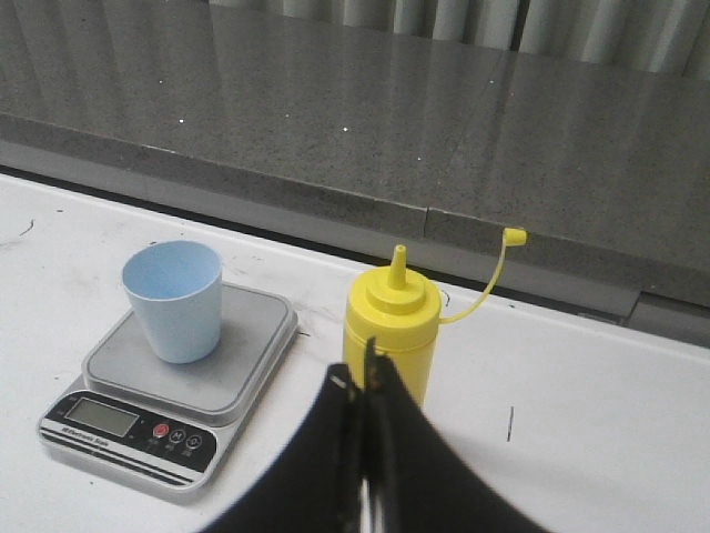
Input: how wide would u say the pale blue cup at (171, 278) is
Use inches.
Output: 2.6 in
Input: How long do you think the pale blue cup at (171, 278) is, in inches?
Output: 3.9 in
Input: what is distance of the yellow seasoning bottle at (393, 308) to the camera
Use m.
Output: 0.343 m
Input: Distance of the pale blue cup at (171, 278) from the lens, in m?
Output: 0.452 m
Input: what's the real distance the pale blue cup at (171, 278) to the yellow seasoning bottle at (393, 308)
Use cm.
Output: 20.7 cm
